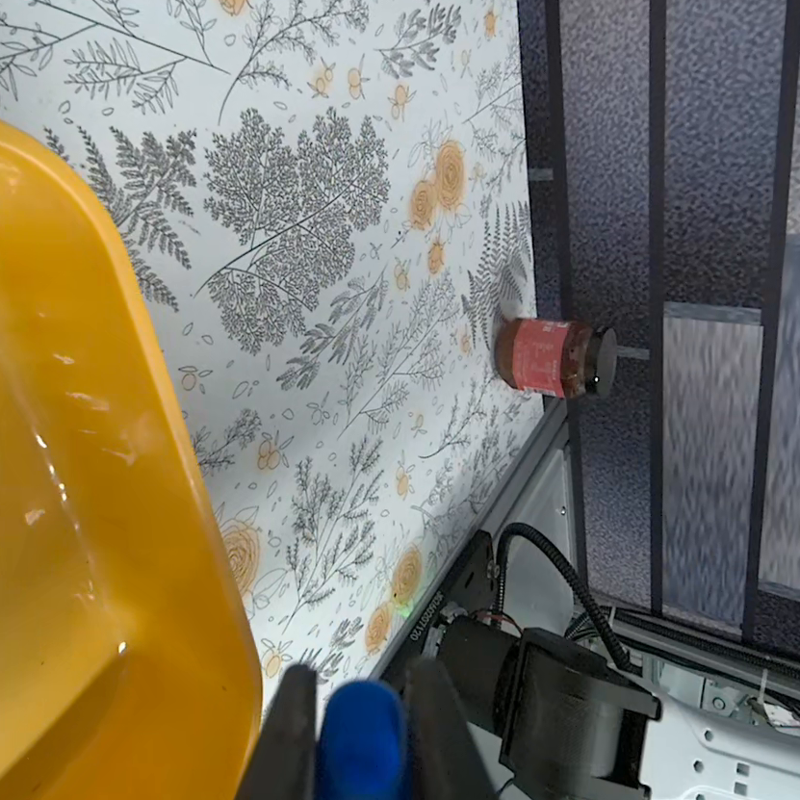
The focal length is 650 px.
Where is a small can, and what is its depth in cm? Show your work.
Pixel: (558, 358)
Edge pixels: (496, 353), (616, 363)
Size in the image = √((616 - 496)² + (363 - 353)²) = 120 px
Real size ≈ 9.2 cm
Depth = focal length × real size / size in the image = 650 × 9.2 / 120 = 49.8 cm
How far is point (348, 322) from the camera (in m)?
0.375
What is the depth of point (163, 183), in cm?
26.4
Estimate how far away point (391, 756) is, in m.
0.083
